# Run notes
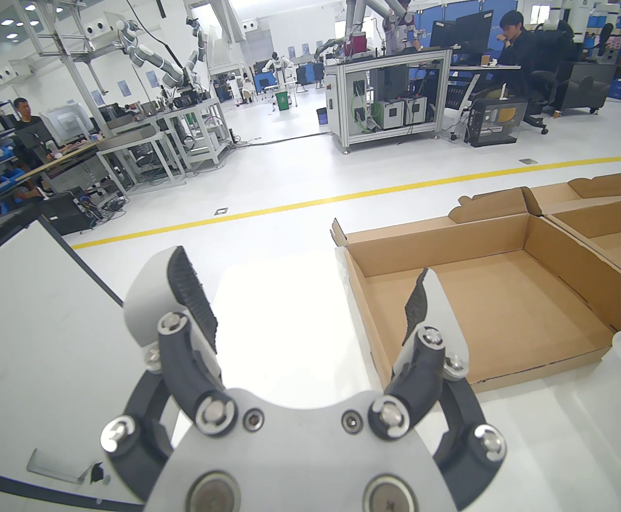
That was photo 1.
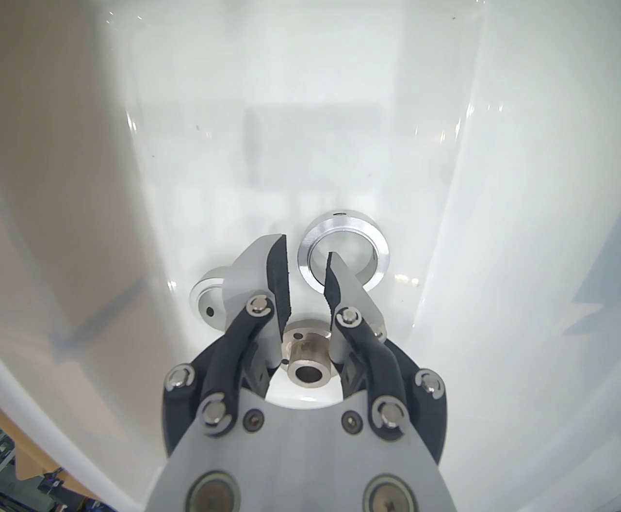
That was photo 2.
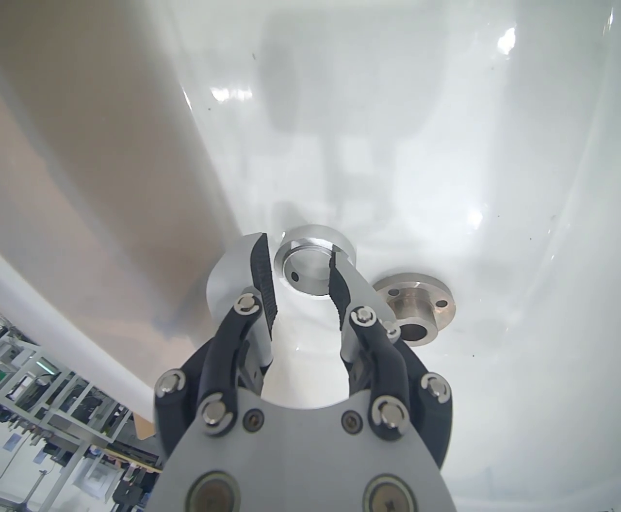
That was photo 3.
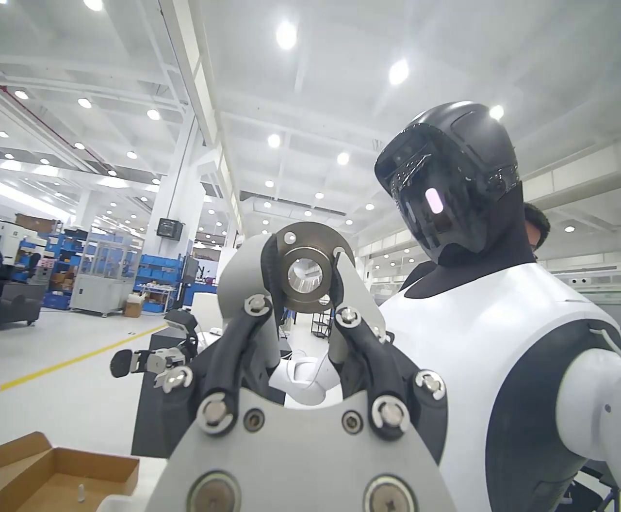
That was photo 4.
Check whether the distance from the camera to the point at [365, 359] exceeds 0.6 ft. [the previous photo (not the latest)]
No.
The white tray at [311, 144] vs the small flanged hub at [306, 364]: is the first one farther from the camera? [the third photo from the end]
No.
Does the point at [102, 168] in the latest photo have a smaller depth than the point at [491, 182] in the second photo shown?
No.
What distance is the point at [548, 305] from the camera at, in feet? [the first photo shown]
1.0 ft.
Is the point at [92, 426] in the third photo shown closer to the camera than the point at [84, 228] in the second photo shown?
No.
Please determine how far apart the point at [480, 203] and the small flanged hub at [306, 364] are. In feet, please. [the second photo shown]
0.5 ft.
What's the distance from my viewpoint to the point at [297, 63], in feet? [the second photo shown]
0.3 ft.
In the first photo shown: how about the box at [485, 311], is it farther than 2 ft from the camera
No.
